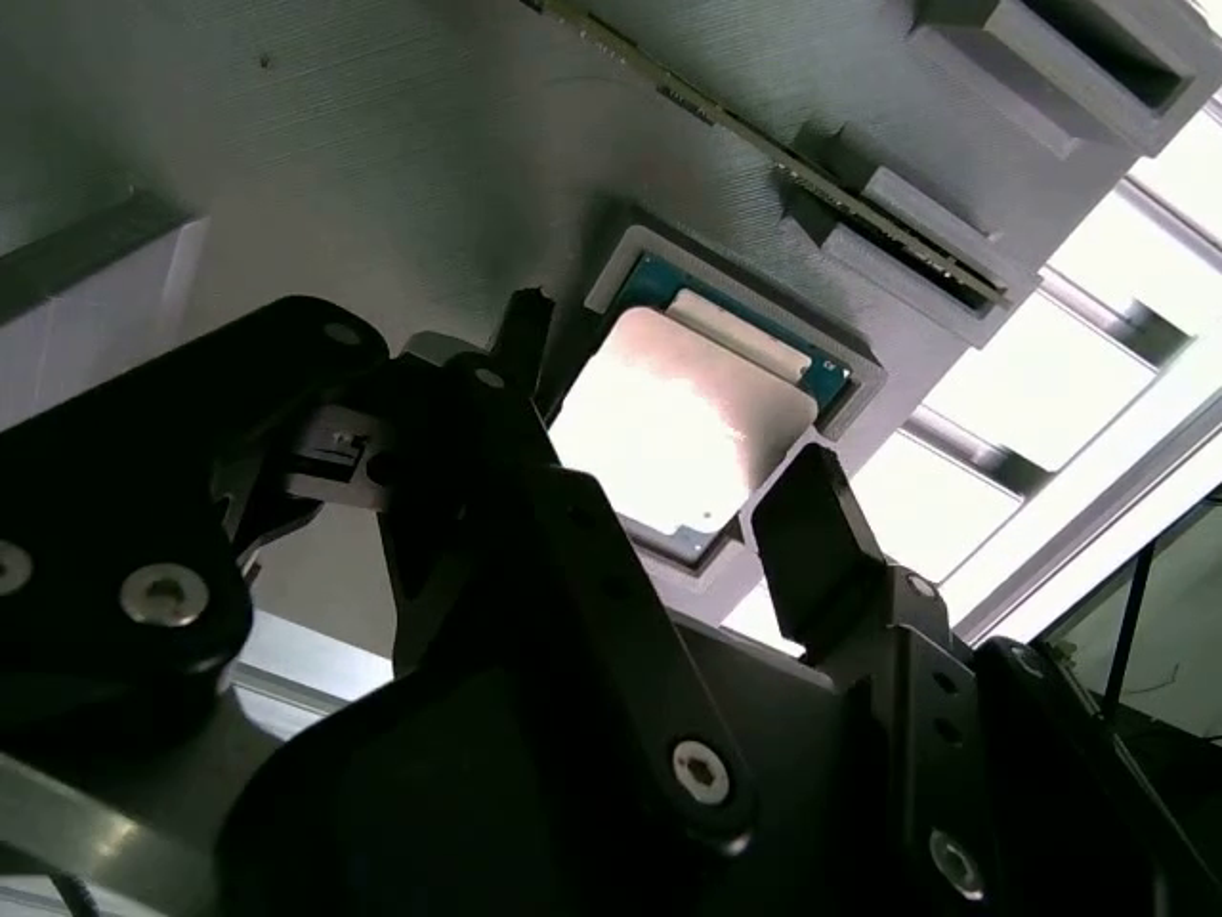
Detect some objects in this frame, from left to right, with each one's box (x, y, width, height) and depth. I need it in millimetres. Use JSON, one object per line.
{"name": "gray rectangular block", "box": [0, 195, 206, 235], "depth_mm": 117}
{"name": "gray rectangular block", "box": [787, 189, 225, 159], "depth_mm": 122}
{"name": "gray rectangular block", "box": [819, 126, 222, 180], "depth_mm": 113}
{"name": "gray rectangular block", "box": [911, 0, 311, 159], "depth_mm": 105}

